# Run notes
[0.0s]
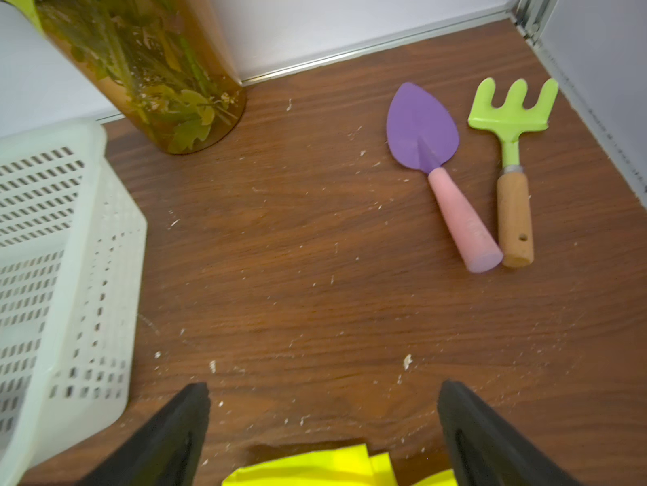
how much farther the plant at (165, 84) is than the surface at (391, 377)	2.4 inches.
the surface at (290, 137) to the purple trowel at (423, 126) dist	6.1 inches.
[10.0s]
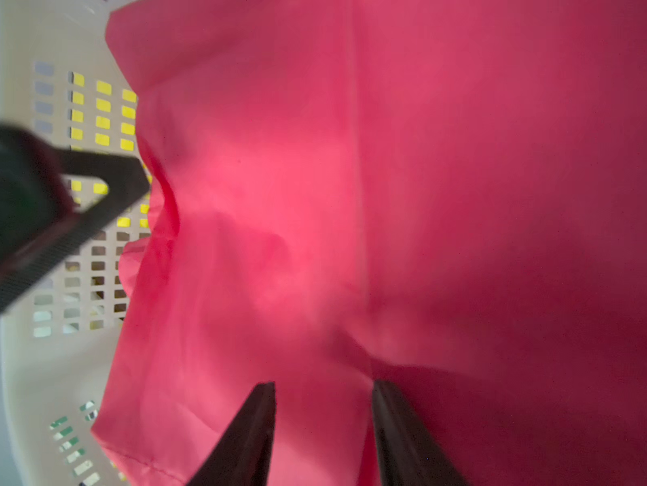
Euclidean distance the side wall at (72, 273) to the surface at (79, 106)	4.1 inches.
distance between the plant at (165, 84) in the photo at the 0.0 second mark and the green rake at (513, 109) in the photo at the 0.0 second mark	14.0 inches.
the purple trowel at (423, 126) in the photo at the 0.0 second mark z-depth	12.0 inches.
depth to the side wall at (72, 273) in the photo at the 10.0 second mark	7.1 inches.
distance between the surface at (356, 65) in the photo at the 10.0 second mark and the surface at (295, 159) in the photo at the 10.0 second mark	1.3 inches.
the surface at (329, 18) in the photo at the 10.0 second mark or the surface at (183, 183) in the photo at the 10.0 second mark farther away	The surface at (183, 183) in the photo at the 10.0 second mark.
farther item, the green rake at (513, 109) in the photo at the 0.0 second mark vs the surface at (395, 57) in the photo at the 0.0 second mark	The surface at (395, 57) in the photo at the 0.0 second mark.
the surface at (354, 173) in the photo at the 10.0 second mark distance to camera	3.5 inches.
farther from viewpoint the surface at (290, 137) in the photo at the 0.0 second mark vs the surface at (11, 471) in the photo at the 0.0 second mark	The surface at (290, 137) in the photo at the 0.0 second mark.
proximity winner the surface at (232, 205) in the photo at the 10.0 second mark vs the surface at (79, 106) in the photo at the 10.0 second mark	The surface at (232, 205) in the photo at the 10.0 second mark.
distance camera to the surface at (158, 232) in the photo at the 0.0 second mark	12.0 inches.
